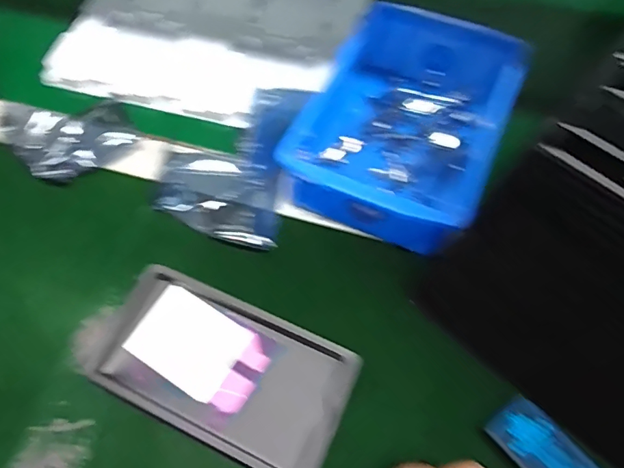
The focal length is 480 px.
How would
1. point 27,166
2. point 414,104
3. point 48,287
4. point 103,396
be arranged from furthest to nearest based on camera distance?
point 414,104 → point 27,166 → point 48,287 → point 103,396

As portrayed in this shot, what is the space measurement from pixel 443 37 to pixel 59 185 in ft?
1.164

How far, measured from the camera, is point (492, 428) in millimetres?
313

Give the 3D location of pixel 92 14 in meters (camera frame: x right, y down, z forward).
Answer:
(-0.228, -0.229, 0.477)

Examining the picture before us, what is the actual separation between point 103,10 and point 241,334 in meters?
0.378

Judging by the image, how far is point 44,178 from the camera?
37.7 centimetres

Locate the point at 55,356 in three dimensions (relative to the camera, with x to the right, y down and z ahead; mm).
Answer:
(-183, 87, 318)

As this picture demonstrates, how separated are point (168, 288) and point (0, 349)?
12.9 centimetres

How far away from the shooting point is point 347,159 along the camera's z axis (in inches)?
16.25

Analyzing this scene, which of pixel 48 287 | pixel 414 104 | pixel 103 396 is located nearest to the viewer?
pixel 103 396

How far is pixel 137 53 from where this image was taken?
0.471m

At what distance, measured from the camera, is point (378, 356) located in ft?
1.229

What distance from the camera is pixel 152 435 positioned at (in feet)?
0.995

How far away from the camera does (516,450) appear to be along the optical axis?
1.012 feet

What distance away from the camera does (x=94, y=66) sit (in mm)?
460

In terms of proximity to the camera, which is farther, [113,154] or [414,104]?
[414,104]

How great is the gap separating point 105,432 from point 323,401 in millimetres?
147

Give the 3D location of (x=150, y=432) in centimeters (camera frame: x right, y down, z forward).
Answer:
(-10.7, 13.2, 30.4)

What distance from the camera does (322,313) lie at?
396 millimetres

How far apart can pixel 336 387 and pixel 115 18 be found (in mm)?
428

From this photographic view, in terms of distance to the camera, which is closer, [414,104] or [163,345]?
[163,345]

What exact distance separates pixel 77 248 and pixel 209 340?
136mm

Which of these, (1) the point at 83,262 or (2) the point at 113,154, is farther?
(2) the point at 113,154
